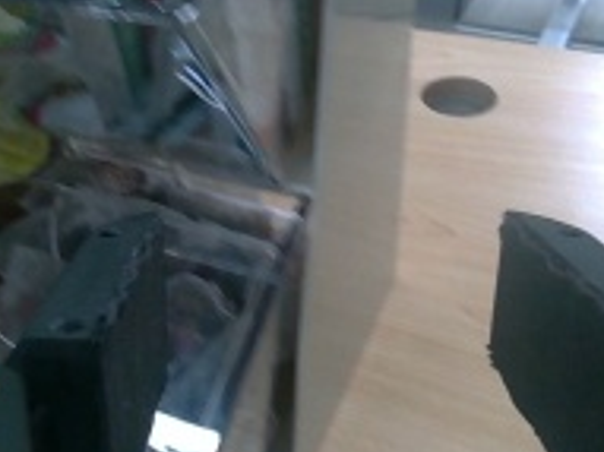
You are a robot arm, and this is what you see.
Operator: Next, the distance between point (67, 361) and point (554, 55). I need it in centimeters. Leave out the unit.
Robot: 49.9
Operator: What is the distance between point (197, 23) and point (485, 355), measured point to point in centimeters? Leave out the unit.
Robot: 22.9
Operator: Which one's further back, point (188, 393) or point (596, 33)?
Robot: point (596, 33)
Operator: Which object has the greater depth, point (67, 361) or point (197, 23)?
Robot: point (197, 23)
Operator: Checking: how far is point (554, 55) from my camera right now in centimeters? Leave out the unit.
Robot: 50.0
